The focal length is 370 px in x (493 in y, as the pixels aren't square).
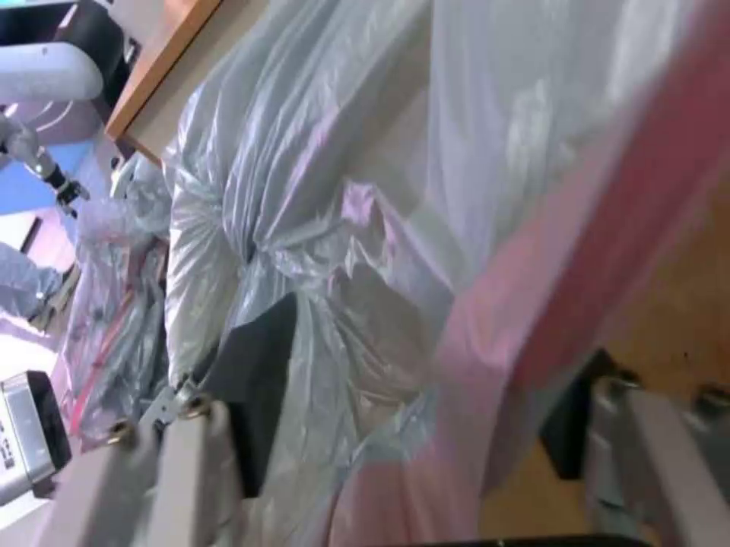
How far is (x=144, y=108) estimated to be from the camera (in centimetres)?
41.8

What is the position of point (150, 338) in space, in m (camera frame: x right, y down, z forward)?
(-0.504, 0.111, 0.865)

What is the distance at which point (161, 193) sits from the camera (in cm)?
98.6

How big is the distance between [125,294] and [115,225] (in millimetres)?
172

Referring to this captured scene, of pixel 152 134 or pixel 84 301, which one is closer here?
pixel 152 134

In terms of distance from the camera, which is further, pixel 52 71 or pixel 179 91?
pixel 52 71

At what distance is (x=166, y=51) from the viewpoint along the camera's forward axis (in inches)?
14.07

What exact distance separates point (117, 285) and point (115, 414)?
0.228 m

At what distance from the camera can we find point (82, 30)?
1.172m

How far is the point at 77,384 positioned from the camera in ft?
2.723

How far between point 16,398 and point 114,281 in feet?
2.790

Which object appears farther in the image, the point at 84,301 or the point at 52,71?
the point at 52,71

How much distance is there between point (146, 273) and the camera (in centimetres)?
91.2

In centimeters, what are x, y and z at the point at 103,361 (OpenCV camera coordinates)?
(-59.3, 14.5, 82.7)

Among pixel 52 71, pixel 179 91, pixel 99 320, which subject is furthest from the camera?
pixel 52 71

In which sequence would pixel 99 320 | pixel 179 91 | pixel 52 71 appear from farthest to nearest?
pixel 52 71 → pixel 99 320 → pixel 179 91

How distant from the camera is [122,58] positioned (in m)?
1.301

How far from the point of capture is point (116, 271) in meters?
0.895

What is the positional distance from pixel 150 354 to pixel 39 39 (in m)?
0.905

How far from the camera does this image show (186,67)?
0.380m

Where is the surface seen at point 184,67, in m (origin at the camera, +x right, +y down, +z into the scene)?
(-0.187, -0.161, 0.380)

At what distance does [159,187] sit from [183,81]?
27.21 inches

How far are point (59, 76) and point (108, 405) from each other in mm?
842
